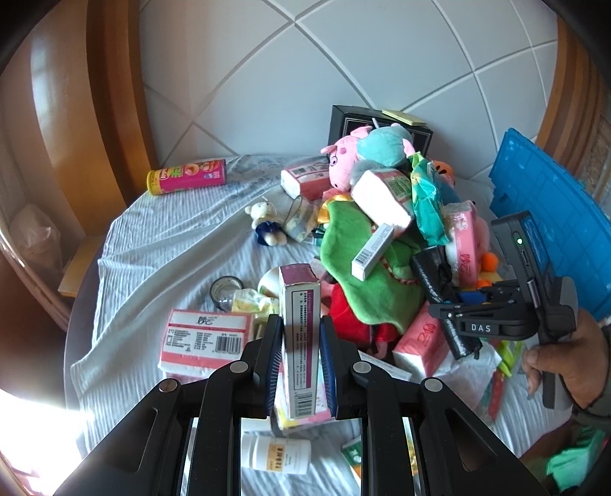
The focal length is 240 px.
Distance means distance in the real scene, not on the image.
How much is the distance from the point at (201, 286) to the point at (303, 282)?
30.9 centimetres
How far into the scene is the point at (407, 191), counting from the camera?
29.6 centimetres
Which has more distance from the camera: the point at (344, 330) or the point at (237, 165)?
The point at (237, 165)
Say the depth of the point at (303, 282).
10.1 centimetres
